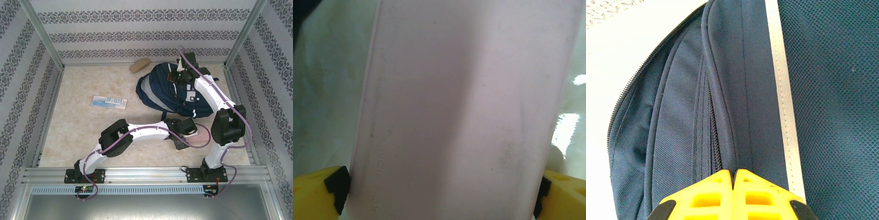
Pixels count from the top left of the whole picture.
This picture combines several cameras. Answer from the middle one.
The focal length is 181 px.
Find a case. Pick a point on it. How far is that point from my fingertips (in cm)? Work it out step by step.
Where the fingertips would meet: at (438, 177), depth ≈ 9.4 cm
Case: at (462, 101), depth ≈ 7.3 cm
Ahead = object depth - fingertip depth = 7.3 - 9.4 = -2.1 cm
Right of the fingertips ≈ 1.0 cm
Down from the fingertips ≈ -3.8 cm
Distance = √(ahead² + right² + down²) = √((-2.1)² + 1.0² + (-3.8)²) = 4.5 cm
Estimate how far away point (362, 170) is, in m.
0.085
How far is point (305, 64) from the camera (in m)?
0.128
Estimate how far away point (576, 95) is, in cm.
9.1
